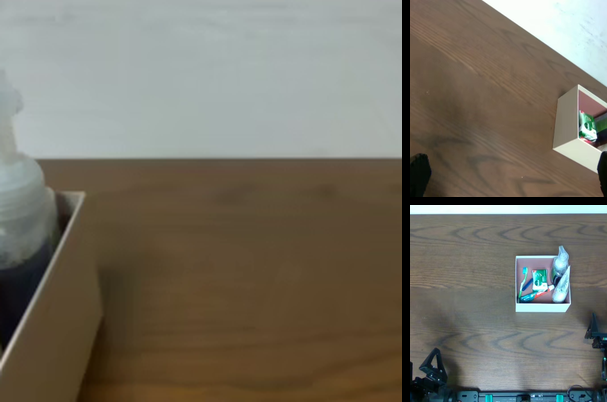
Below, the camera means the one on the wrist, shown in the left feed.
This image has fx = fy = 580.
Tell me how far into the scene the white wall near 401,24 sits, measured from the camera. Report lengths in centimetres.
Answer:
54.1 cm.
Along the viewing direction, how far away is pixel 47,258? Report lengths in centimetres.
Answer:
30.3 cm.
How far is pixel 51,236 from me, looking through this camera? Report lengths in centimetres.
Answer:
31.2 cm.
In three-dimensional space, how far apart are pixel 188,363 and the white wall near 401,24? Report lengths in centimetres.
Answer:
38.1 cm.
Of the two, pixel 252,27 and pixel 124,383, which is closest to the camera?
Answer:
Pixel 124,383.
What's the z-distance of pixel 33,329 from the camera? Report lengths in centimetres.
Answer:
25.5 cm.
